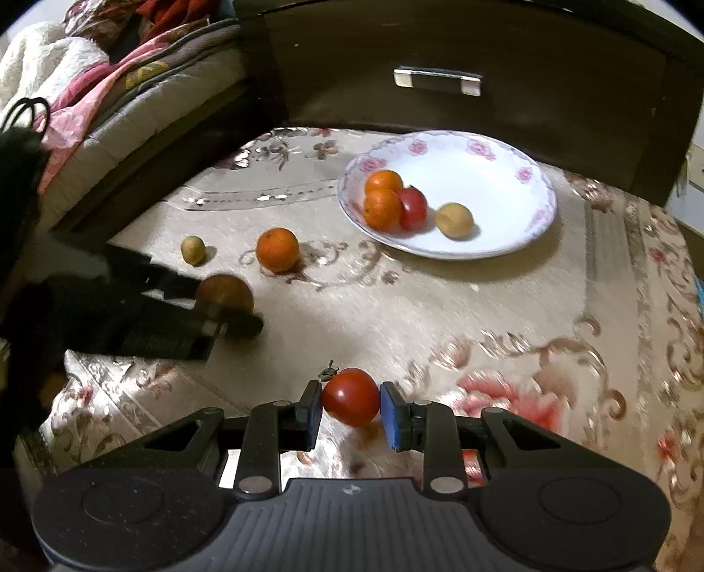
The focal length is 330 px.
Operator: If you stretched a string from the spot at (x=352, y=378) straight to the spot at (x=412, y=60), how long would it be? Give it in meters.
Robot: That's roughly 0.321 meters.
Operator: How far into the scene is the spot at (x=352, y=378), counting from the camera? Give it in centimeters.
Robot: The spot at (x=352, y=378) sits about 13.6 centimeters away.
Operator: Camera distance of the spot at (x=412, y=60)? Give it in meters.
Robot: I'd say 0.262 meters.
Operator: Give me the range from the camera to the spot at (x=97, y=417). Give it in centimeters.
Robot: Roughly 19.7 centimeters.
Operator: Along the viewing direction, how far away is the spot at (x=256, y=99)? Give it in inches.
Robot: It's about 15.9 inches away.
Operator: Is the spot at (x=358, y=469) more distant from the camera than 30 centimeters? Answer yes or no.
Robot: No.
